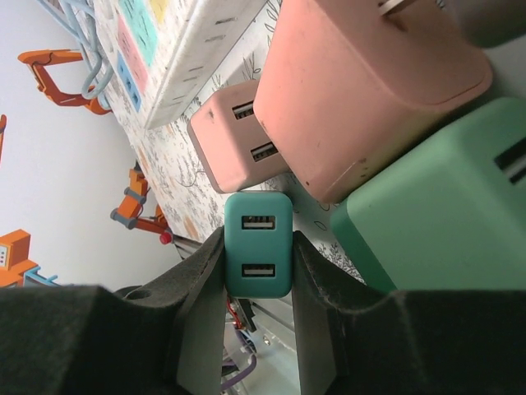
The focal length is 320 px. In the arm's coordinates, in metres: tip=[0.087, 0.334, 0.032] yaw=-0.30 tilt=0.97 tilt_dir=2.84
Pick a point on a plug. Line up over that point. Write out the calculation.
Plug: pixel (258, 217)
Going straight down, the gripper lands at: (302, 213)
Gap right in the picture ≈ 0.008 m (measured parallel to the ground, though from here the point appears left of the landing spot)
Gap up in the picture ≈ 0.029 m
Picture right, in the arm's axes = (cos(yaw), sin(yaw)) = (cos(-0.30), sin(-0.30)) = (0.955, -0.296)
Picture up, in the arm's axes = (-sin(yaw), cos(yaw)) = (0.296, 0.955)
Move = gap right × picture right + gap up × picture up = 0.008 × (0.955, -0.296) + 0.029 × (0.296, 0.955) = (0.016, 0.025) m
Target = tip + move = (0.087, 0.334) + (0.016, 0.025) = (0.103, 0.359) m
Distance to move = √(0.016² + 0.025²) = 0.030 m
Already lined up (within 0.02 m)? 0.030 ≥ 0.02, so no
